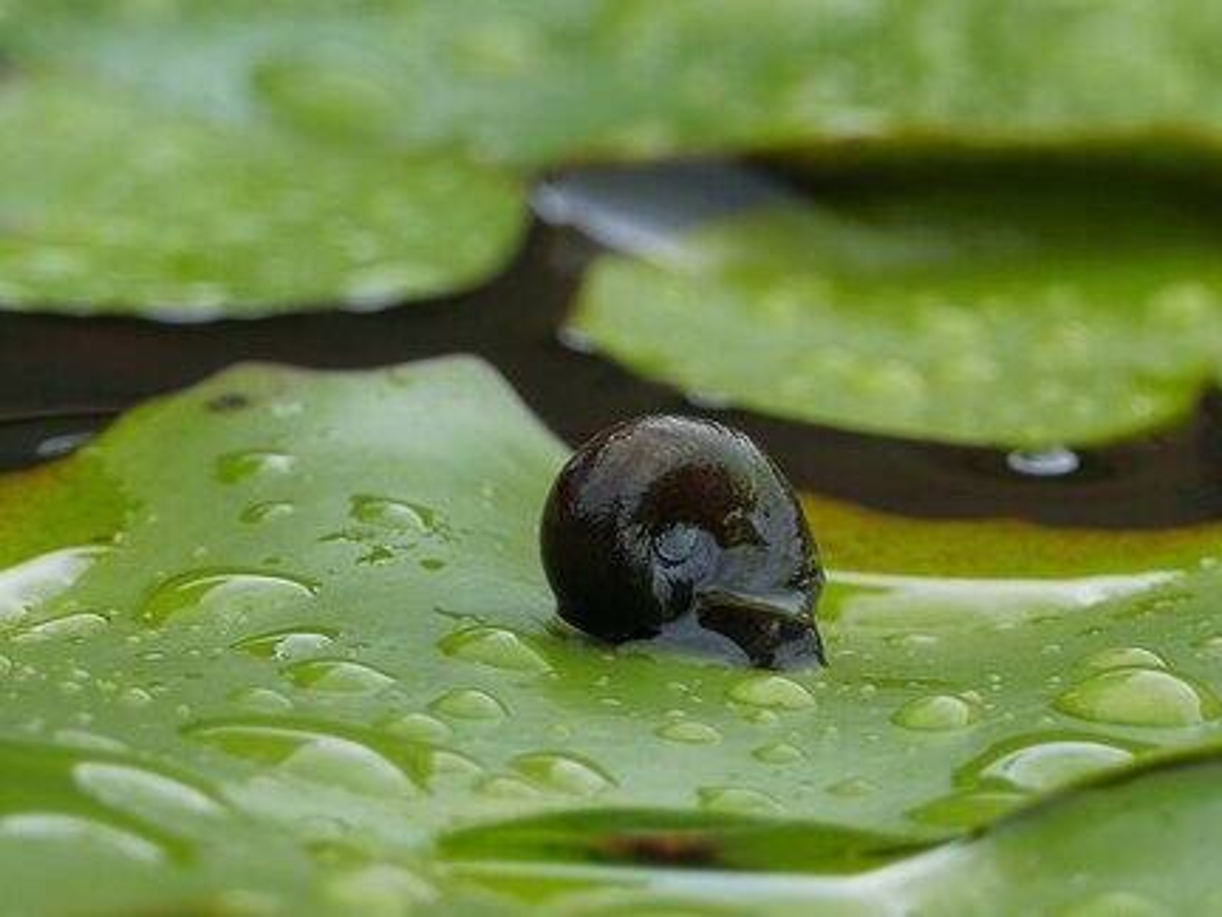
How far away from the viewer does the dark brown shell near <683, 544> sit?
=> About 21.1 cm.
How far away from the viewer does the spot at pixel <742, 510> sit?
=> About 21.2 cm.
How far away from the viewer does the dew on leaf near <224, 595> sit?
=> About 21.1 cm.
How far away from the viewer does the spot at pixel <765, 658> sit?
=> About 21.0 cm.
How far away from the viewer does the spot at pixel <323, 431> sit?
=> About 23.5 cm.
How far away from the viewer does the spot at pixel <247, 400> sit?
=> About 23.9 cm.
